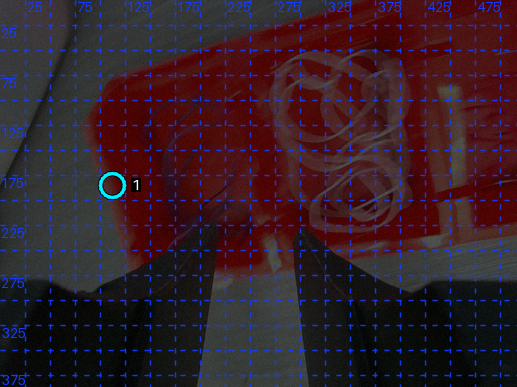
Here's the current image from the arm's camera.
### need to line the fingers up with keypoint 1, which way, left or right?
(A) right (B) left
(B)

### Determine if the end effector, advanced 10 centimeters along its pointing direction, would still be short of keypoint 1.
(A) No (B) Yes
(A)

